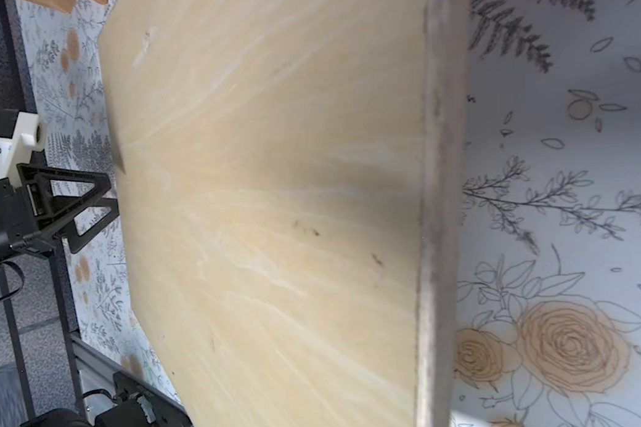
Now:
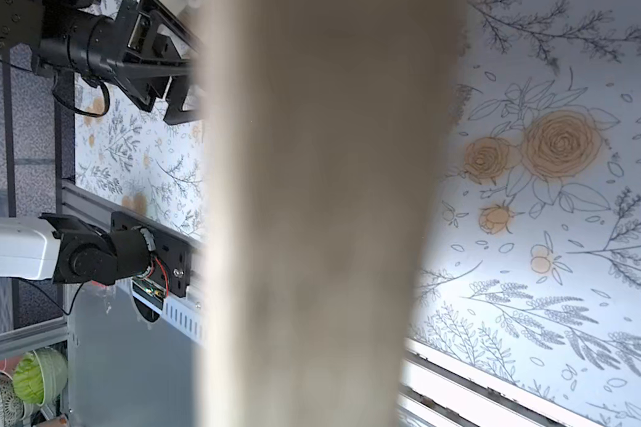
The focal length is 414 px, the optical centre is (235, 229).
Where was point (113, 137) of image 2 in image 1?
[101, 296]
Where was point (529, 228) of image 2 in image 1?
out of view
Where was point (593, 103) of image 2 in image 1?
[601, 294]
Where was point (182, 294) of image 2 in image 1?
out of view
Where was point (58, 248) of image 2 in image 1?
out of view
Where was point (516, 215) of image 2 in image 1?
out of view
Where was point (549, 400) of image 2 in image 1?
out of view
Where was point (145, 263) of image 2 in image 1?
out of view
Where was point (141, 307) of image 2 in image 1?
out of view
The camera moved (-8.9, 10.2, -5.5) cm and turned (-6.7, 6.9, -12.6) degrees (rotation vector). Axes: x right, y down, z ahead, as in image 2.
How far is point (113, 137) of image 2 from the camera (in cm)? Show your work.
In image 1: (101, 296)
Lens distortion: small
Corrected for the turn = (101, 296) rotated by (6.7, -6.9, 12.6) degrees = (38, 212)
Parallax in x = 38 - 113 = -75 px
Pixels from centre = 38 - 235 = -197 px
Depth = (focal length × move right - pixels from centre × move ahead) / parallax = (414 × (-8.9) - (-197) × (-5.5)) / (-75) = (-3684.6 - 1083.5) / (-75) = -4768.1 / (-75) = 63.6 cm
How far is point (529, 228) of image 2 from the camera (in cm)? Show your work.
In image 1: out of view, so can't triangulate
Estimated depth ≈ 26.9 cm
